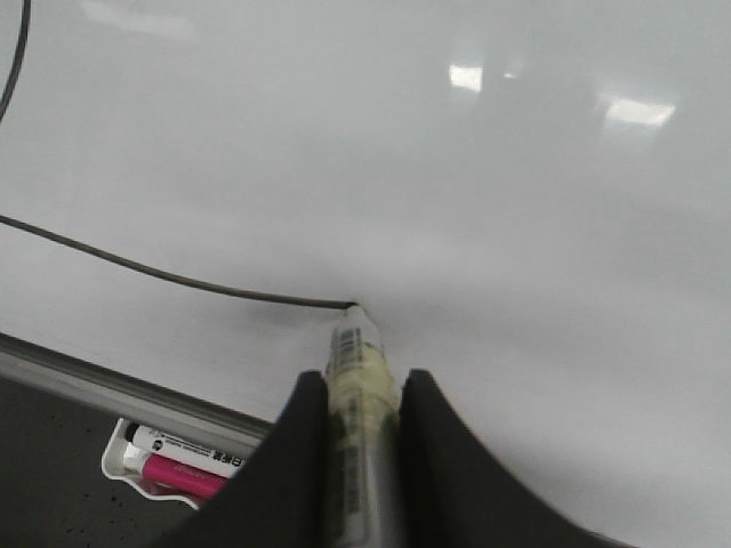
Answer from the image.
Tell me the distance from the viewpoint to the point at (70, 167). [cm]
The depth is 19.8 cm.
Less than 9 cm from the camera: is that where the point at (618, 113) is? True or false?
false
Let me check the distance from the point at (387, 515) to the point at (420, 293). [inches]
Best guess: 4.7 in.
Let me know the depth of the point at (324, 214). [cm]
I'd estimate 18.6 cm.
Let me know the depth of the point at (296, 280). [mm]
199 mm.
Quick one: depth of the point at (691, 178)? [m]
I'd say 0.158 m.
